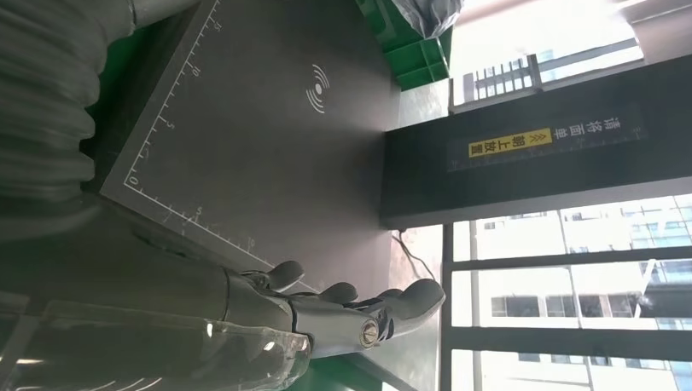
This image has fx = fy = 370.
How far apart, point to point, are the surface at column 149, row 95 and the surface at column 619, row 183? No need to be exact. around 0.41 meters
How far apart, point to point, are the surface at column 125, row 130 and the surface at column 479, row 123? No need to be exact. around 0.40 meters
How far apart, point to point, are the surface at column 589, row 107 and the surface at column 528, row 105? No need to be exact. around 0.06 meters
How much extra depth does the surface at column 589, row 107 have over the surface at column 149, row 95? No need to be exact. around 0.18 meters
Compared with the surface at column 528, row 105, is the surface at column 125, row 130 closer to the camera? yes
